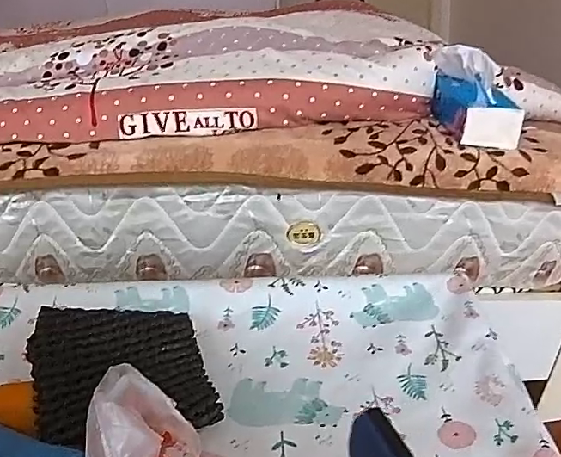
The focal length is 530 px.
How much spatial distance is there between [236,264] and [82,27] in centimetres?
134.4

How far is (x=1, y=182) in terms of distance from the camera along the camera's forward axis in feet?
2.118

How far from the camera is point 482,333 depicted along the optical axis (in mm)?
336

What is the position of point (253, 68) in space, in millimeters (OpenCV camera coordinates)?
(-32, -229, 737)

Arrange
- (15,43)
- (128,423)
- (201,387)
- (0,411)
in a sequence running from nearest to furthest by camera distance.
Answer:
(128,423)
(0,411)
(201,387)
(15,43)

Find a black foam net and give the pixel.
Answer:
(117, 353)

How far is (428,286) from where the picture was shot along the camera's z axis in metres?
0.387

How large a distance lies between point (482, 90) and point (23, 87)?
704 millimetres

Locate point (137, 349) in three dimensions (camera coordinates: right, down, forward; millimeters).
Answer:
(-77, 66, 277)

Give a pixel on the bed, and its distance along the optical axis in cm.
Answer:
(167,155), 68.2 cm

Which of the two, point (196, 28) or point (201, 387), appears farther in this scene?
point (196, 28)

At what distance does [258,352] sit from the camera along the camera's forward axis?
0.323 metres

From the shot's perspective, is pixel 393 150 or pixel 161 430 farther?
pixel 393 150

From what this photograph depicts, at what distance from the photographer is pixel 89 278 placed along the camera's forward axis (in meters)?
0.730

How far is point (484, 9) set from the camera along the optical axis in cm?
284.2

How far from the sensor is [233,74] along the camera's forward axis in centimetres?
72.9

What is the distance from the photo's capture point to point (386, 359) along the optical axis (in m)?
0.322

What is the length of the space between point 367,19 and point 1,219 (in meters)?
0.789

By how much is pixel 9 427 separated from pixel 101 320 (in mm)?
79
